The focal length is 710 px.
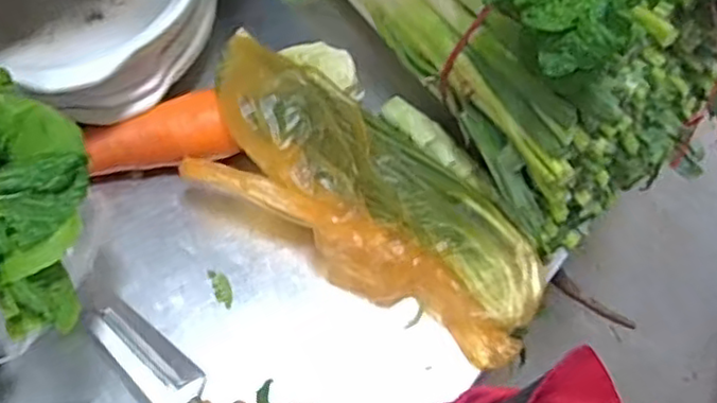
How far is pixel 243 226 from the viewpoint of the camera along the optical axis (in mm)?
729

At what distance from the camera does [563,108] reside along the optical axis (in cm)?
60.0

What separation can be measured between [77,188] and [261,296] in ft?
0.75

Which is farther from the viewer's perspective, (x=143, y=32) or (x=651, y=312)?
(x=651, y=312)

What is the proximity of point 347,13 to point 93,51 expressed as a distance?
1.044 feet

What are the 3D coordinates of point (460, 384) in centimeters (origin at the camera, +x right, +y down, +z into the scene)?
(9.8, 17.6, 67.7)

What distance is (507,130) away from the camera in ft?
2.16

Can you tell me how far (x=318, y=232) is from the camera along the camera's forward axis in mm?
655

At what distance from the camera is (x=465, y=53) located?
672 mm

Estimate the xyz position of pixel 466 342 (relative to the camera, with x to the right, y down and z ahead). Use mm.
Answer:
(103, 134, 674)

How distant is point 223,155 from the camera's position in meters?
0.70

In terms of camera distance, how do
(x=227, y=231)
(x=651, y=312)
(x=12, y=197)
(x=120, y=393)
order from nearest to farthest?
(x=12, y=197) < (x=120, y=393) < (x=227, y=231) < (x=651, y=312)

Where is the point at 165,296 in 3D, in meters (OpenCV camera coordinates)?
(-0.188, 0.093, 0.688)

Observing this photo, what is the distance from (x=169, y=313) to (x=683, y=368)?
1.30 metres

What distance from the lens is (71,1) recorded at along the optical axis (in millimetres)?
741

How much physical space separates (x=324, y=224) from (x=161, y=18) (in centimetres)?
26.0

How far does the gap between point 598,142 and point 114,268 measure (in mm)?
477

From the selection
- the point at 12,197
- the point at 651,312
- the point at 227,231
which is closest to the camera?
the point at 12,197

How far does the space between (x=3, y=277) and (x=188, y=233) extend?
0.24 metres

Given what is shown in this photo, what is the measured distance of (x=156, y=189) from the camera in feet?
2.42

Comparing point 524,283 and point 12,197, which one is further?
point 524,283

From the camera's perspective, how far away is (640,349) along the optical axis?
5.215ft

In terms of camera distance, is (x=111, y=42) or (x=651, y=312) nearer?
(x=111, y=42)
